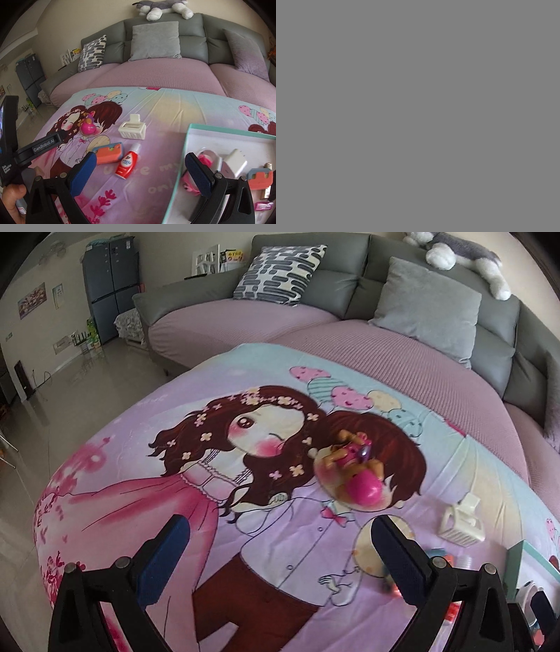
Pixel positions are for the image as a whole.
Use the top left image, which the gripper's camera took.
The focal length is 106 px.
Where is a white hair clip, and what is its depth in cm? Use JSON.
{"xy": [132, 129], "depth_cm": 20.8}
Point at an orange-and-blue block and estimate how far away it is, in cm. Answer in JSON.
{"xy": [109, 152], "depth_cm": 19.3}
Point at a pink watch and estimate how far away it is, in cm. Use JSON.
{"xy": [207, 158], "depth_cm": 14.0}
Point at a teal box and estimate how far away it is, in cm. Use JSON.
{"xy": [224, 129], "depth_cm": 15.9}
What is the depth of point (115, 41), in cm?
85.8
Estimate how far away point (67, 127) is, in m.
0.30
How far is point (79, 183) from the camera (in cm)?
6.9
